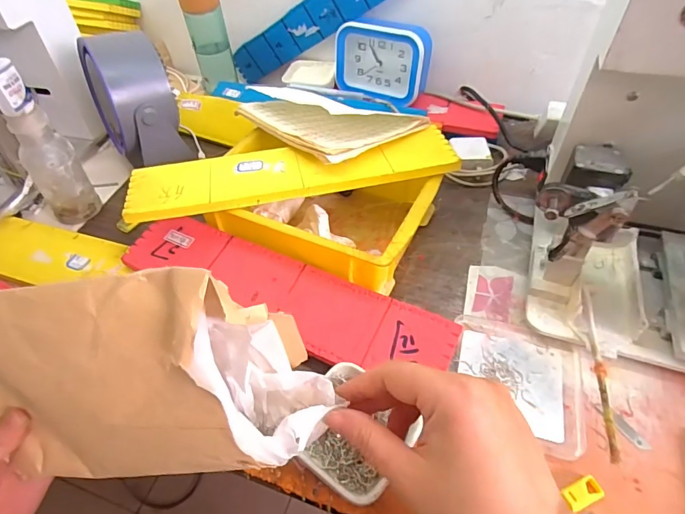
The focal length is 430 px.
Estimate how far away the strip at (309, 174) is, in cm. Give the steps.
Edges: (126, 199), (449, 144)
Real size ≈ 35.4 cm
Size in the image = sqrt((449 - 126)^2 + (199 - 144)^2) = 328 px
Depth = focal length * real size / size in the image = 430 * 35.4 / 328 = 46.4 cm
